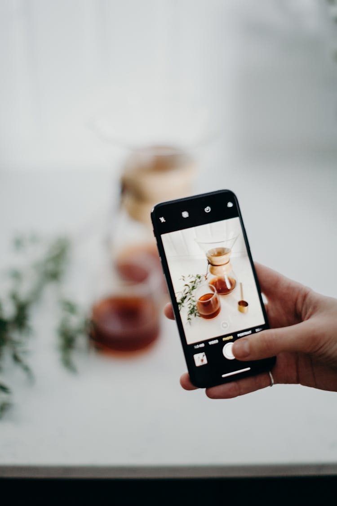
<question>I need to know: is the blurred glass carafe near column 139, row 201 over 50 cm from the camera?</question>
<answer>yep</answer>
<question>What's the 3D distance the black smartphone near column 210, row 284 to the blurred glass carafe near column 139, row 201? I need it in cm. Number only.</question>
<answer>25.2</answer>
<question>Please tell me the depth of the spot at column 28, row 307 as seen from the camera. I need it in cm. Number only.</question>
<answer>71.1</answer>
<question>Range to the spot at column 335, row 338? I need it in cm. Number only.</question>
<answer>51.1</answer>
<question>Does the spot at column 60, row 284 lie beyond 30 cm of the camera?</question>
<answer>yep</answer>
